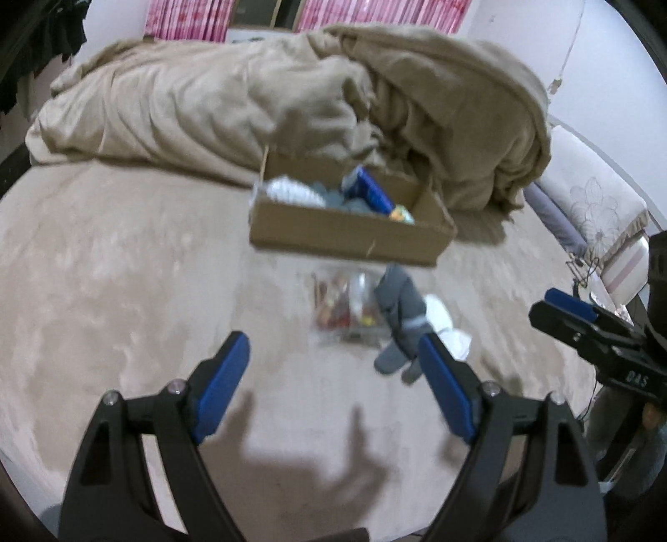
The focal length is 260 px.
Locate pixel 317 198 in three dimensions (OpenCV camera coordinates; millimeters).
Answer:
(-16, -77, 270)

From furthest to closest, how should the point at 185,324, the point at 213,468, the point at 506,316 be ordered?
the point at 506,316
the point at 185,324
the point at 213,468

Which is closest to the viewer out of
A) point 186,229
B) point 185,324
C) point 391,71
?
point 185,324

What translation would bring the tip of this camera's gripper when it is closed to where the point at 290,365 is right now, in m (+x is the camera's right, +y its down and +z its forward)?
(-0.035, 0.046, 0.074)

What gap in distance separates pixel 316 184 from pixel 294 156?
0.176ft

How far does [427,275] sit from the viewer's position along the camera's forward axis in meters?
0.336

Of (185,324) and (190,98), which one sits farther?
(190,98)

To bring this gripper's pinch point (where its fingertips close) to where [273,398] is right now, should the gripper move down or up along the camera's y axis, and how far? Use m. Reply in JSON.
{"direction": "down", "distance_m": 0.067}

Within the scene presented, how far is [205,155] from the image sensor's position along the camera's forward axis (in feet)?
1.042

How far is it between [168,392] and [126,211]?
31.2 cm

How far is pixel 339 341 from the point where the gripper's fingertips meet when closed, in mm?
109

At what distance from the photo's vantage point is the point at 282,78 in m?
0.285

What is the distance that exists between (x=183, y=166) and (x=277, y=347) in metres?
0.313

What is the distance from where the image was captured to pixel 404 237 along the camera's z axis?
29.9cm

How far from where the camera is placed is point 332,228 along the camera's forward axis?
27.4 cm

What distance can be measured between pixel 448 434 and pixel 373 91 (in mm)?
472

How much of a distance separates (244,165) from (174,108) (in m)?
0.157

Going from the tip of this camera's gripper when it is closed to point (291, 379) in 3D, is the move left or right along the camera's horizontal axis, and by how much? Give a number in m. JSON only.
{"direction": "left", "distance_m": 0.033}

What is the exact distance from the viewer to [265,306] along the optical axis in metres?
0.235

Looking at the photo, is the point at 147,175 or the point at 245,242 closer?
the point at 245,242

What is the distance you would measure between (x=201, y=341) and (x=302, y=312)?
0.099 m

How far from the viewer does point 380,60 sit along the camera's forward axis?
0.293m

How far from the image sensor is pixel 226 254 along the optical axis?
260 mm

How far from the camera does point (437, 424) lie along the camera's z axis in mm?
202

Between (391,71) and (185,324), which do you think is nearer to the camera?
(185,324)

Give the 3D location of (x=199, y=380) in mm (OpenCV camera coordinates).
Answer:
(-46, 38, 74)

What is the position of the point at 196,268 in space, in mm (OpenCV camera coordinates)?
(-138, -1, 237)
